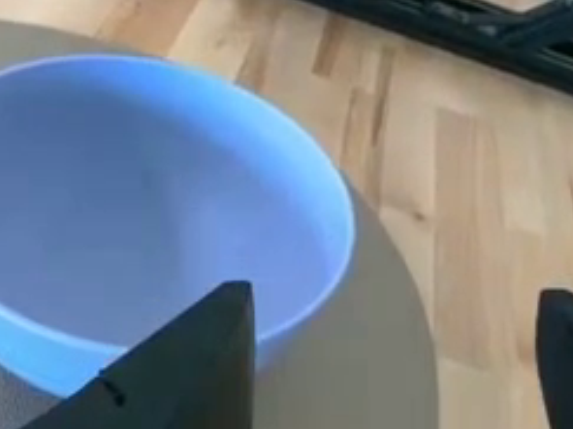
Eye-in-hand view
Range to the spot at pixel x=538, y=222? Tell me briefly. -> About 44.5 cm.
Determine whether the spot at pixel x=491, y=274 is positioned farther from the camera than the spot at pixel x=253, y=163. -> yes
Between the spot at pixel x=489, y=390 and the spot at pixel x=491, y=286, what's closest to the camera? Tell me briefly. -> Should be the spot at pixel x=489, y=390.
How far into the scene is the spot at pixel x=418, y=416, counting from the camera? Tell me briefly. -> Roughly 32.0 cm from the viewpoint.
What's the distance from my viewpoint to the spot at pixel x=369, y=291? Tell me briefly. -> Estimated at 36.5 cm.
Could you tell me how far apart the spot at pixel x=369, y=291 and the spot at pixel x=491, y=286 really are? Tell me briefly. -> ~7.3 cm
